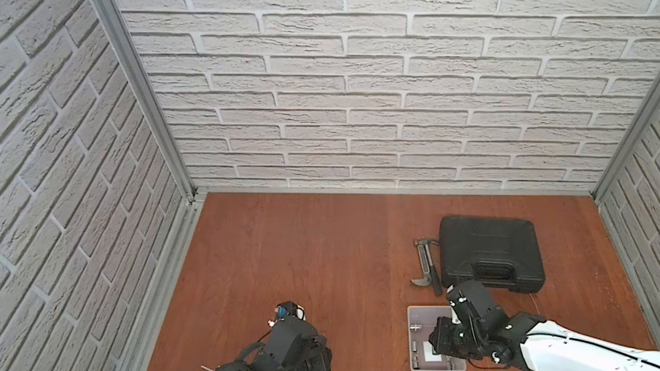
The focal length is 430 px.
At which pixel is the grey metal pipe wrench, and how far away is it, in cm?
(431, 278), 103.8 cm
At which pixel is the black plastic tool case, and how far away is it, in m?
(476, 252), 1.038 m
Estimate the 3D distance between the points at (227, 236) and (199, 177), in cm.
22.4
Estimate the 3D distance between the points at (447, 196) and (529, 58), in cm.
41.9
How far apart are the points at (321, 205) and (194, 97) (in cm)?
41.4
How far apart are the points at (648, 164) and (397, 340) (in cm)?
75.7
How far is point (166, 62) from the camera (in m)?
0.965
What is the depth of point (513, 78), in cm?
99.9
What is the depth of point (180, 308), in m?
1.002
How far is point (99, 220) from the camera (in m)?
0.864
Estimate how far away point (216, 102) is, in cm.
104.9
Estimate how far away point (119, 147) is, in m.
0.935
